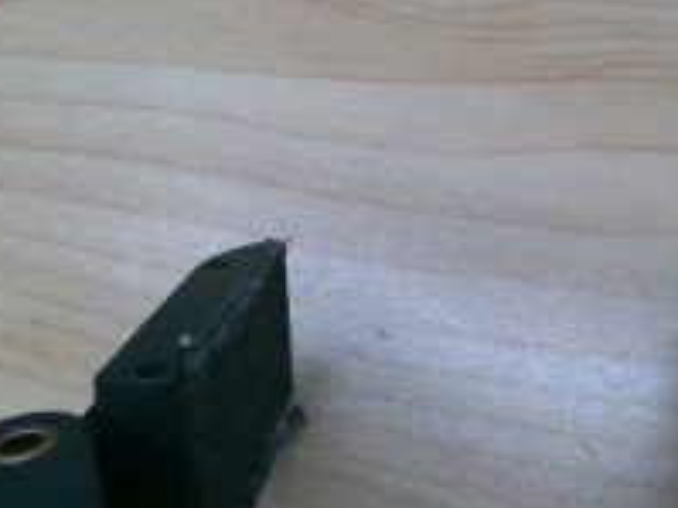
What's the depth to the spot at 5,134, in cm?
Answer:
Somewhere near 13.8 cm.
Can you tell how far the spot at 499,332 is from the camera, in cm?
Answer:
10.6 cm from the camera.
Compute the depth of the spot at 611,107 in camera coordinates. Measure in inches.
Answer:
Approximately 4.9 in.
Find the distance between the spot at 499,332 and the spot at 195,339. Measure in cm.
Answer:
I'd say 5.4 cm.
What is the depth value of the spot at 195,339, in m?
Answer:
Looks like 0.065 m.
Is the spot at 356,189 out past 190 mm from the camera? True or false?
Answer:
false
